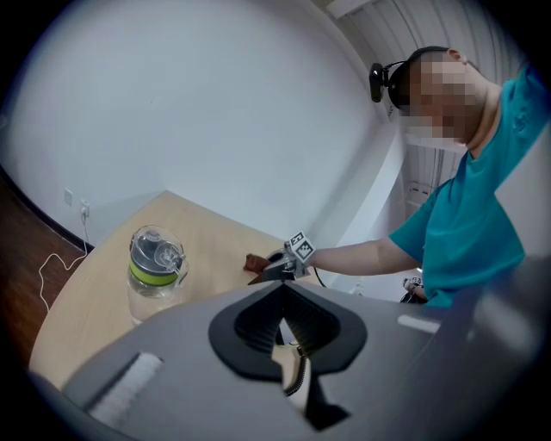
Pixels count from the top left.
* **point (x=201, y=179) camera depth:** 27.0 in
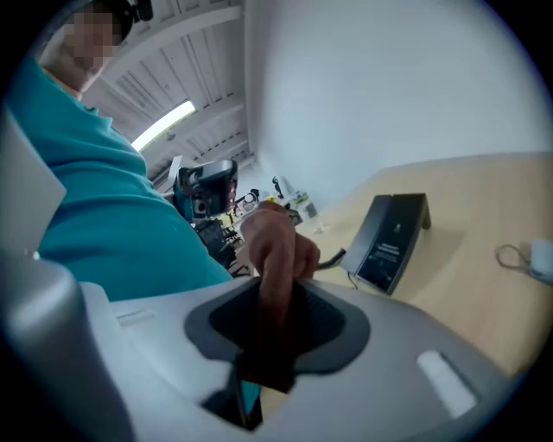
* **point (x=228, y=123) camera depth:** 113.0 in
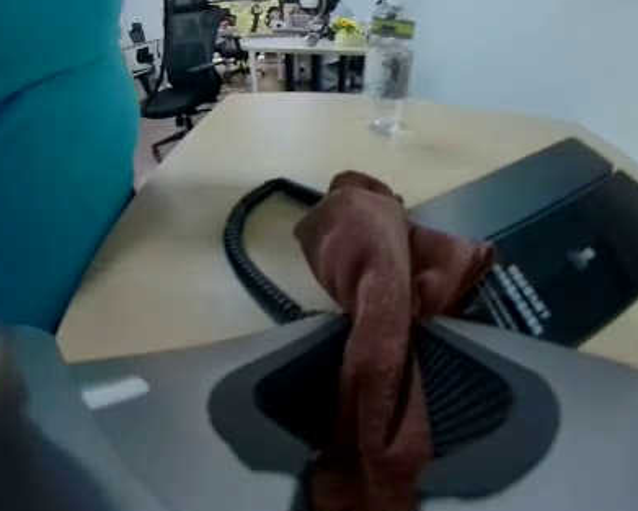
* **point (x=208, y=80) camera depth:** 55.6 in
